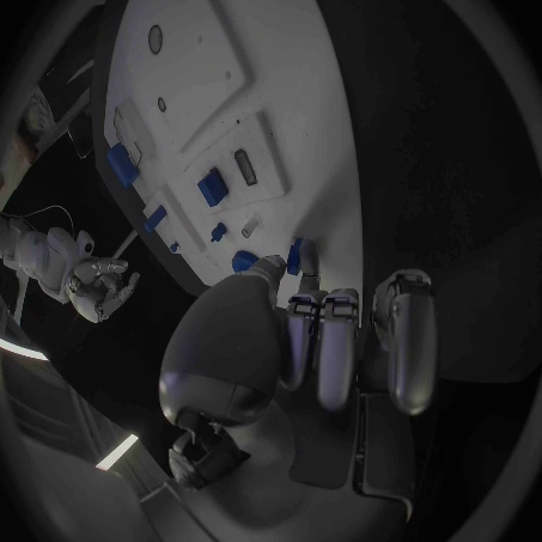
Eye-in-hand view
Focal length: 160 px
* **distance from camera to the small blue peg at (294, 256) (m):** 0.133
